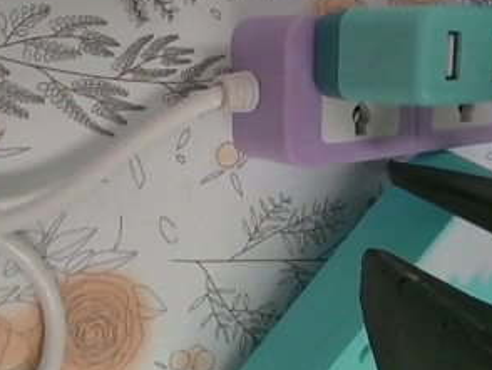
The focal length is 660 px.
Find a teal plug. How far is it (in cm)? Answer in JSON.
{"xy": [404, 54], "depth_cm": 16.9}
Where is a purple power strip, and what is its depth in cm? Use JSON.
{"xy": [298, 126], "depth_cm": 20.7}
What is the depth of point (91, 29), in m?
0.20
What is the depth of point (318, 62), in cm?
20.3
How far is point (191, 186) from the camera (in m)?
0.23
